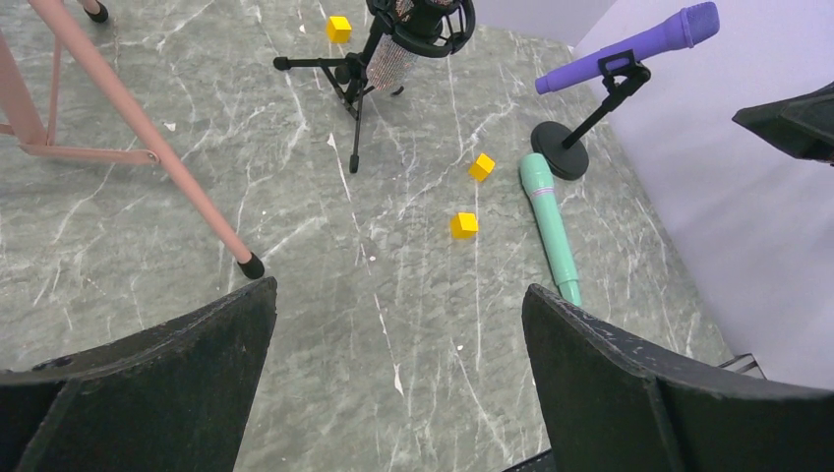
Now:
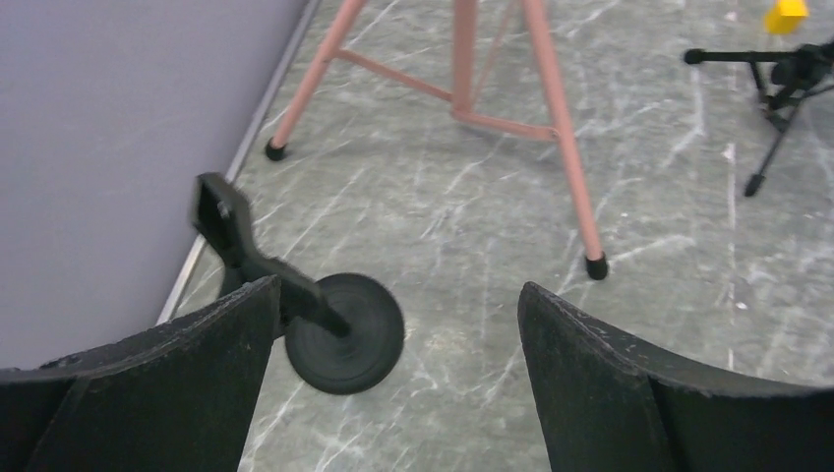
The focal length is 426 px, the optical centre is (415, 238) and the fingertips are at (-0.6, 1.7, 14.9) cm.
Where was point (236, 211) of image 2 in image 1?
out of view
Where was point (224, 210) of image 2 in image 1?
out of view
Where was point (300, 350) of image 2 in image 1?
out of view
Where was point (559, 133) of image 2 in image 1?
[156, 154]
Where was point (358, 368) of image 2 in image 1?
out of view
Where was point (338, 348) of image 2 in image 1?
out of view
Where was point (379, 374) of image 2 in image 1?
out of view
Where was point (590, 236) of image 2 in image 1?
[233, 242]
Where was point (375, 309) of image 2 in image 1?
out of view
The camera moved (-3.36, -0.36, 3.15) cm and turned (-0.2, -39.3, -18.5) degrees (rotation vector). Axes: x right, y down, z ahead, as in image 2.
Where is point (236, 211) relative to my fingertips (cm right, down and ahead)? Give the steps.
In image 1: out of view, so can't triangulate
Depth by eye: about 17.7 cm
Right of the camera = (x - centre x) * depth / focal length = (236 - 415) * 17.7 / 426 = -7.4 cm
Down from the camera = (y - centre y) * depth / focal length = (211 - 238) * 17.7 / 426 = -1.1 cm
Offset = (right, down, depth) - fingertips = (-7.4, -1.1, 17.7) - (-0.6, 1.7, 14.9) = (-6.8, -2.8, 2.8) cm
Between the fingers? no
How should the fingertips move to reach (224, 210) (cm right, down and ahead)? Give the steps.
In image 1: out of view, so can't triangulate
Depth by eye: about 17.4 cm
Right of the camera = (x - centre x) * depth / focal length = (224 - 415) * 17.4 / 426 = -7.8 cm
Down from the camera = (y - centre y) * depth / focal length = (210 - 238) * 17.4 / 426 = -1.1 cm
Offset = (right, down, depth) - fingertips = (-7.8, -1.1, 17.4) - (-0.6, 1.7, 14.9) = (-7.2, -2.8, 2.5) cm
Between the fingers? no
